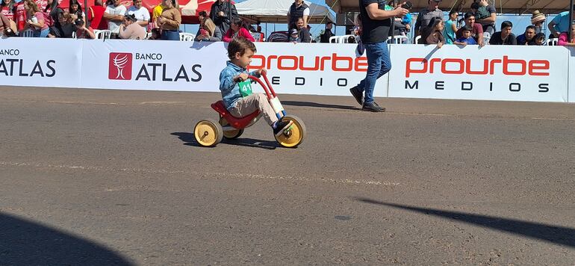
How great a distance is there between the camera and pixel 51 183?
524 centimetres

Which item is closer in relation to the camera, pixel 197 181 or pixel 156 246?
pixel 156 246

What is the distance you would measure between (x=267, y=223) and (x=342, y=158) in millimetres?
2385

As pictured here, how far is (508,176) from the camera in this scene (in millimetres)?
5660

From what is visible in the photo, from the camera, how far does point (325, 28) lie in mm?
20594

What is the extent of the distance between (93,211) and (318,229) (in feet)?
4.83

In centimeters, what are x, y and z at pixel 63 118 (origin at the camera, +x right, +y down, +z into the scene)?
(-295, -19, 910)

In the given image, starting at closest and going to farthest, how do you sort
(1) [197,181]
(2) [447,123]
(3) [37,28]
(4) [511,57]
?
1. (1) [197,181]
2. (2) [447,123]
3. (4) [511,57]
4. (3) [37,28]

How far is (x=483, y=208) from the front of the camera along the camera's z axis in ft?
15.1

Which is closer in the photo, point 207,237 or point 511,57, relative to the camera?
point 207,237

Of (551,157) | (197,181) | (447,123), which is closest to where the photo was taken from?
(197,181)

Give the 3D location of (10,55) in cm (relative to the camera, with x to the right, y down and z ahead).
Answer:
(-635, -177, 1577)

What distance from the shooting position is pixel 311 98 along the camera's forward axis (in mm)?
13234

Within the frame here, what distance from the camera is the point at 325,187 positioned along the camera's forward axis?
16.9 feet

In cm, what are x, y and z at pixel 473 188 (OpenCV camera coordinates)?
(140, 42, 520)

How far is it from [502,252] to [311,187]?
1807mm

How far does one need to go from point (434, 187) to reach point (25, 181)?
313 cm

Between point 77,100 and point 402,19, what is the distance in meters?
9.99

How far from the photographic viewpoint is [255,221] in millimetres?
4215

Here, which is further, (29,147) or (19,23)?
(19,23)

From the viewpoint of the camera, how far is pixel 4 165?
5906 millimetres

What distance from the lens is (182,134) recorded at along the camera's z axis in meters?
7.80

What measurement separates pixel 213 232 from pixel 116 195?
1183mm
